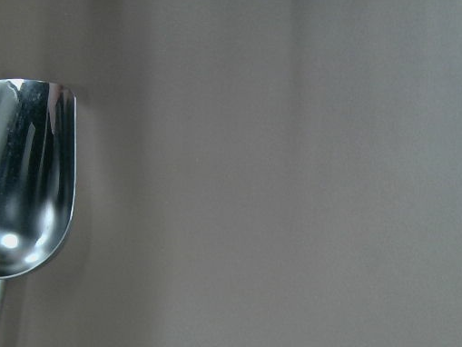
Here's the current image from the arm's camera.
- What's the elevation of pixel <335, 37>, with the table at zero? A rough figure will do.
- Around 0cm.
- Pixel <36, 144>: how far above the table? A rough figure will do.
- Around 2cm.
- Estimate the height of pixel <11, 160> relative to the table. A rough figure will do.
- Around 3cm.
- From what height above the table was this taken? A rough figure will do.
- Around 32cm.
